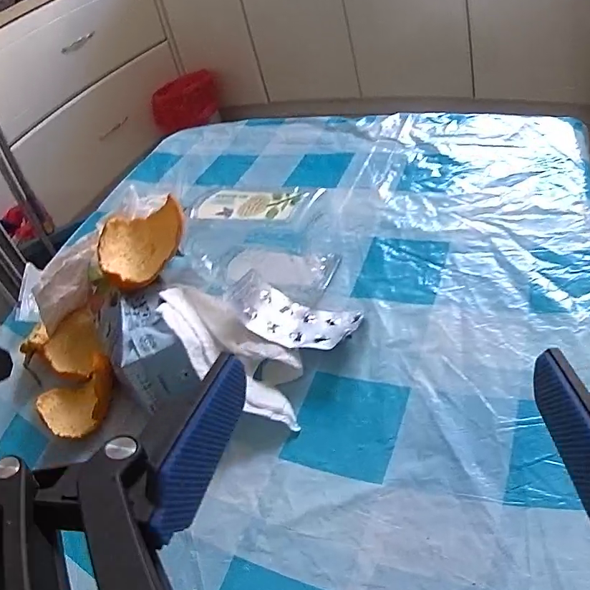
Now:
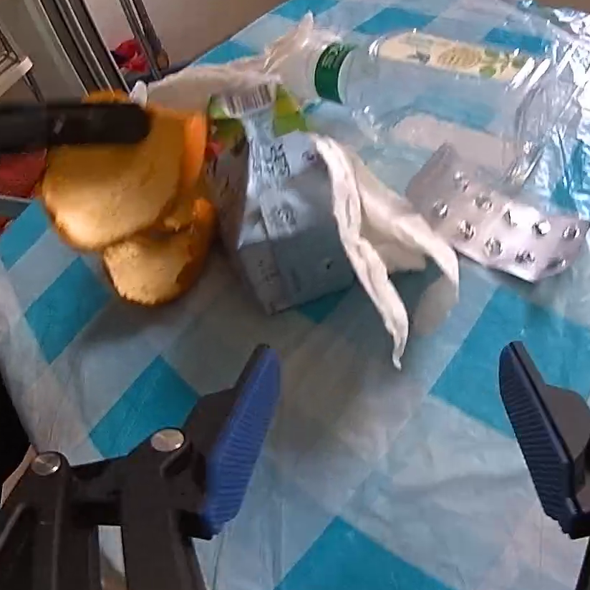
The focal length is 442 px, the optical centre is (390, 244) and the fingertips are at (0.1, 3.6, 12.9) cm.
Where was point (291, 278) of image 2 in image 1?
[161, 384]
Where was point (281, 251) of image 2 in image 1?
[149, 365]
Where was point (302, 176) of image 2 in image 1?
[157, 315]
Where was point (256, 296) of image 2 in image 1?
[141, 401]
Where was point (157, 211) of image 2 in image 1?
[68, 365]
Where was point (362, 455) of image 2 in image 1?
[242, 509]
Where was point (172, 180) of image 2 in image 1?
[72, 338]
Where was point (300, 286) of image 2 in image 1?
[168, 389]
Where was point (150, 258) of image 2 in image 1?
[70, 404]
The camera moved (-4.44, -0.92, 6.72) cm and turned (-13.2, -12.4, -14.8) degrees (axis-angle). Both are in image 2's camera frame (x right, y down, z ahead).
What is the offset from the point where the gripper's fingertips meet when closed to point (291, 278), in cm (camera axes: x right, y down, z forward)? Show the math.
Match in image 1: (161, 384)
Lens distortion: too large to triangulate
Depth ≈ 17.5 cm
Right of the camera = (x - centre x) · depth / focal length = (291 - 390) · 17.5 / 442 = -3.9 cm
Down from the camera = (y - centre y) · depth / focal length = (278 - 244) · 17.5 / 442 = 1.3 cm
Offset = (right, down, depth) - fingertips = (-3.9, 1.3, 17.5) - (0.1, 3.6, 12.9) = (-4.0, -2.3, 4.6) cm
Between the fingers? no
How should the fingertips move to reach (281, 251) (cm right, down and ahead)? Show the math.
Match in image 1: (149, 365)
Lens distortion: too large to triangulate
Depth ≈ 16.2 cm
Right of the camera = (x - centre x) · depth / focal length = (281 - 390) · 16.2 / 442 = -4.0 cm
Down from the camera = (y - centre y) · depth / focal length = (251 - 244) · 16.2 / 442 = 0.3 cm
Offset = (right, down, depth) - fingertips = (-4.0, 0.3, 16.2) - (0.1, 3.6, 12.9) = (-4.1, -3.3, 3.3) cm
Between the fingers? no
